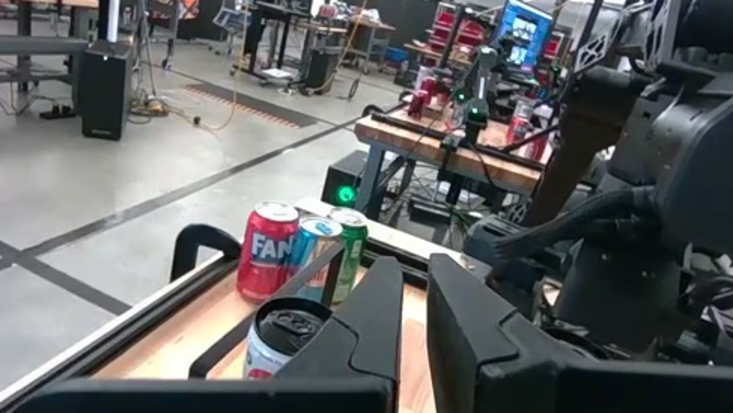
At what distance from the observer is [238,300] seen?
0.635 metres

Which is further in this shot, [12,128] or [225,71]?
[225,71]

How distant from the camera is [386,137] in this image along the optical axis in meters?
1.825

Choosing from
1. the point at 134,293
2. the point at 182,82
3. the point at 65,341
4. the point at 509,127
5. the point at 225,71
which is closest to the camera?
the point at 65,341

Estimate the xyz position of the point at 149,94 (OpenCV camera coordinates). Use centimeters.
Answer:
(-199.8, -103.3, 442.0)

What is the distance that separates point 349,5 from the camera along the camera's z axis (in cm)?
562.1

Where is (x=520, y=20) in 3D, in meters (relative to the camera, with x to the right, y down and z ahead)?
(0.895, -1.086, 2.829)

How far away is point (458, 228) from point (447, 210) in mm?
122

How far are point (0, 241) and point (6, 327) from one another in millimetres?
624

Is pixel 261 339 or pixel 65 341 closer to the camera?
pixel 261 339

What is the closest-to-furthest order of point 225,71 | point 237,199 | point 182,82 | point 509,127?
point 509,127, point 237,199, point 182,82, point 225,71

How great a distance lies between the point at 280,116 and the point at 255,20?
58.39 inches

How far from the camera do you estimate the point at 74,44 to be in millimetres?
3414

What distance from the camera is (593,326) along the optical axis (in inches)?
10.19

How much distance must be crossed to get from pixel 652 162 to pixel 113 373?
1.621ft

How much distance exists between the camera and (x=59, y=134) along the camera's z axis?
3.295 m

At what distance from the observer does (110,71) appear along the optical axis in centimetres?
331.9

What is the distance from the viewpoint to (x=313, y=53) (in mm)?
5744

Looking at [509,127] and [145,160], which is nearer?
[509,127]

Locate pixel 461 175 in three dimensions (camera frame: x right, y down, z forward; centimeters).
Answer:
(35.8, -11.8, 185.5)

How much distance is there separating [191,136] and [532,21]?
2656 millimetres

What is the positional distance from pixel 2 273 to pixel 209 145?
2.085 m

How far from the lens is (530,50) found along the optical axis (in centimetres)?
288.3
